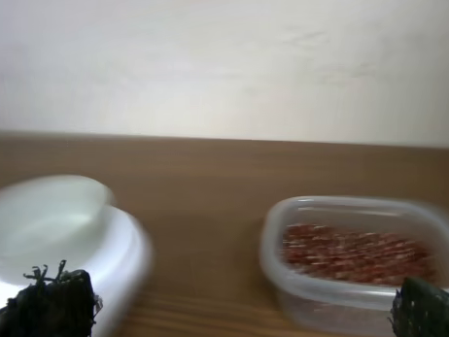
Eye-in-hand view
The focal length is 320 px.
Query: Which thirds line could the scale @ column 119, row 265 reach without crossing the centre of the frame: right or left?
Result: left
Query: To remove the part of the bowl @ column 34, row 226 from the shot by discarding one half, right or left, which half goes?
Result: left
